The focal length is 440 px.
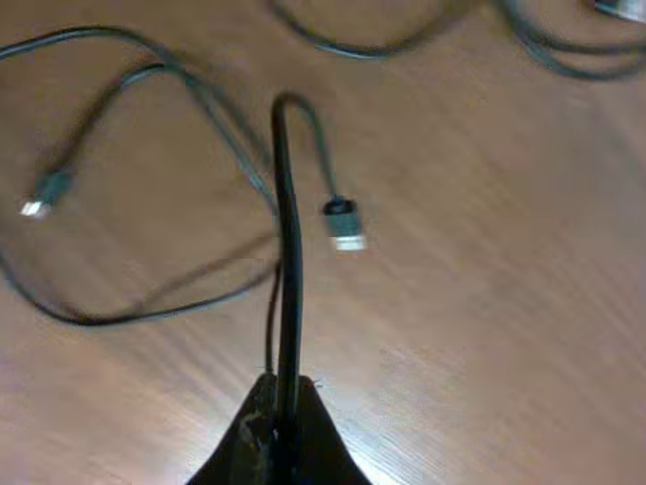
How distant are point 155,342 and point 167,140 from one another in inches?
4.02

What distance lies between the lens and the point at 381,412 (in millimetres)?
264

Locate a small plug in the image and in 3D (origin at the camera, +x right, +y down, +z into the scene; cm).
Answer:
(343, 225), at (1.1, -0.9, 23.3)

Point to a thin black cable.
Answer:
(287, 243)

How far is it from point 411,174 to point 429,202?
0.065ft

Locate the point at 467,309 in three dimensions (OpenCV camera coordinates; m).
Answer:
(0.086, 0.040, 0.266)

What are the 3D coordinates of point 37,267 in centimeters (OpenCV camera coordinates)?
(-13.5, 1.2, 19.7)

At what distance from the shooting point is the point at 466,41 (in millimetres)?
232

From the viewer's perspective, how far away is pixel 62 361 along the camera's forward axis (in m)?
0.209

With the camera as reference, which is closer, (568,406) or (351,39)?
(351,39)

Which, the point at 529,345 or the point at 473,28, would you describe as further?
the point at 529,345

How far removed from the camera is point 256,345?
0.768 ft

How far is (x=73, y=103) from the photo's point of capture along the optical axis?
188mm

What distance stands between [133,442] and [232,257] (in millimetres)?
114

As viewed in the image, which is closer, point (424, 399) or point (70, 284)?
point (70, 284)

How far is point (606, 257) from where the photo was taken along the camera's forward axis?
0.286 meters

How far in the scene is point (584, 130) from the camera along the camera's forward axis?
26.2 centimetres

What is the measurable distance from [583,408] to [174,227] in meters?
0.295

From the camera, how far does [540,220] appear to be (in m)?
0.267
